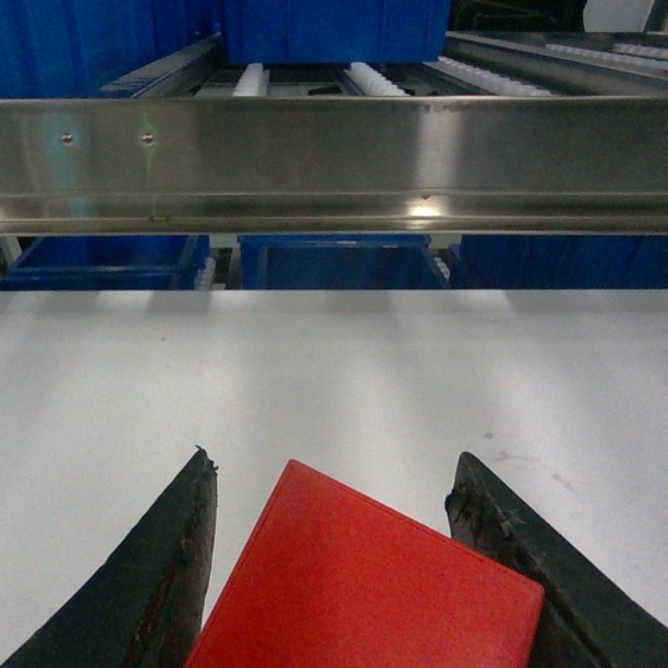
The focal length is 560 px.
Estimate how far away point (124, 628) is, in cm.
6.2
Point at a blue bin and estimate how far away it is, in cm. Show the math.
Location: (287, 31)
Edge pixels: (224, 32), (444, 32)
Size in the image = 444 − 224 = 220 px
Actual size ≈ 32.2 cm
Depth = focal length × actual size ÷ size in the image = 560 × 32.2 ÷ 220 = 82.0 cm
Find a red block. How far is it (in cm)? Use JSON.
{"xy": [340, 581], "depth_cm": 6.7}
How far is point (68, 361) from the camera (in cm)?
44.7
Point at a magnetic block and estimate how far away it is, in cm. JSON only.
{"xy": [593, 626], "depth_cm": 6.2}
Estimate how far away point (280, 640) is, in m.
0.06
